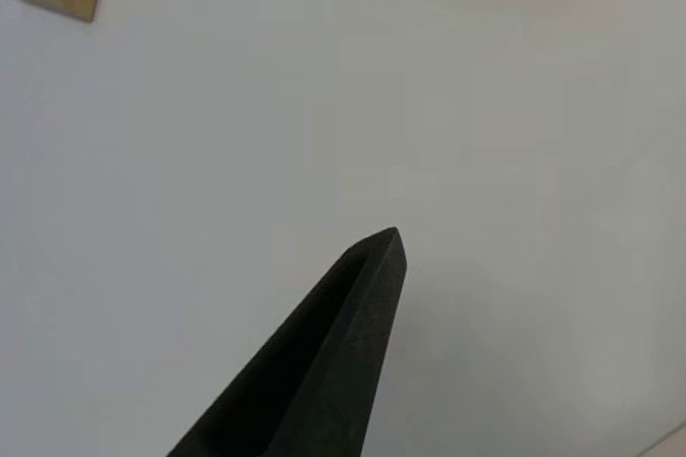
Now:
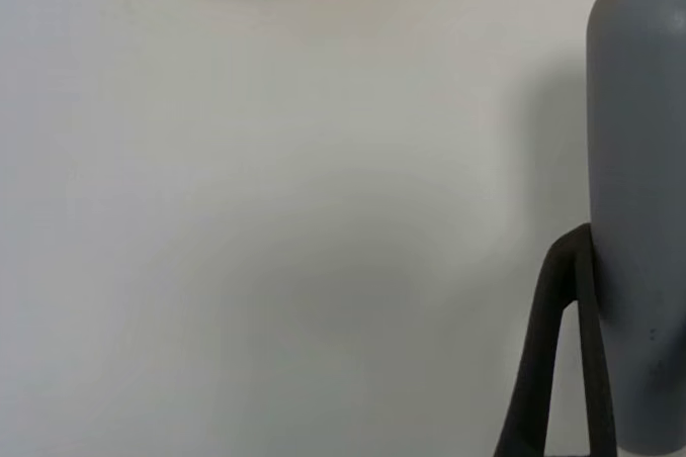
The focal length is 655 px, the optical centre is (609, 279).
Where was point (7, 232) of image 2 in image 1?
[248, 149]
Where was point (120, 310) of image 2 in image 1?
[315, 218]
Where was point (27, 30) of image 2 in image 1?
[296, 1]
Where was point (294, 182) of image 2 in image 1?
[466, 124]
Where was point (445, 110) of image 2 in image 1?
[592, 75]
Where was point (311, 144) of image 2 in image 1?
[484, 95]
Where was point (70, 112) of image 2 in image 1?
[311, 61]
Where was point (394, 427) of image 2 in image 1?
[512, 337]
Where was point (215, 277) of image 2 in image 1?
[391, 196]
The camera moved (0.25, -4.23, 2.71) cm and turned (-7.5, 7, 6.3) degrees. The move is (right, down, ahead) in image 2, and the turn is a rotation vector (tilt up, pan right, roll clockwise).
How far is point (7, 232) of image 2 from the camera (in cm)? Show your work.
Match in image 1: (248, 149)
Lens distortion: too large to triangulate
Depth by eye ~ 16.1 cm
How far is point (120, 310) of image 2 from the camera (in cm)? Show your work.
Match in image 1: (315, 218)
Lens distortion: small
With the camera's turn undone = (315, 218) rotated by (7.5, -7, -6.3) degrees = (196, 163)
Disparity in y = 163 - 310 = -147 px
Pixels from centre = 163 - 279 = -116 px
Depth = (focal length * move down - pixels from centre * move ahead) / disparity = (655 * (-4.23) - (-116) * 2.71) / (-147) = (-2770.65 - (-314.36)) / (-147) = -2456.29 / (-147) = 16.7 cm
